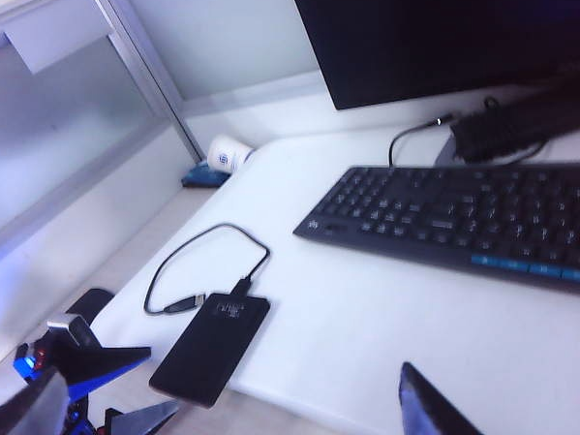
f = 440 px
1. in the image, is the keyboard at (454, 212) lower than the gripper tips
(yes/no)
No.
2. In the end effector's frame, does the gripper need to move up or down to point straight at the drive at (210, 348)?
Down.
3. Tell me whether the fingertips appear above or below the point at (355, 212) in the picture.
Below.
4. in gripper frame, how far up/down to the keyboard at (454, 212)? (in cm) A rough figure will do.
15 centimeters down.
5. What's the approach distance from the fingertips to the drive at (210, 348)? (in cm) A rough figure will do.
About 23 centimeters.
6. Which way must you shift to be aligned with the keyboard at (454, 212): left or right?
Right.
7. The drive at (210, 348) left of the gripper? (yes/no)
Yes.
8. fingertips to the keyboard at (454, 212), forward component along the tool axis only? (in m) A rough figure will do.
About 0.30 meters.
